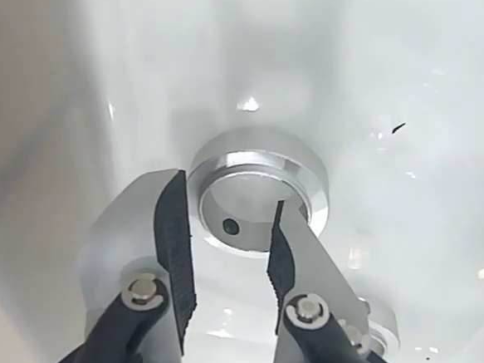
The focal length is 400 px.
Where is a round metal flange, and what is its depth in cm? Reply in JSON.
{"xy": [248, 169], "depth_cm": 12.6}
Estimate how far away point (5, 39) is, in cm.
8.7
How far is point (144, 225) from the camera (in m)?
0.101
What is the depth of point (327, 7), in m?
0.100
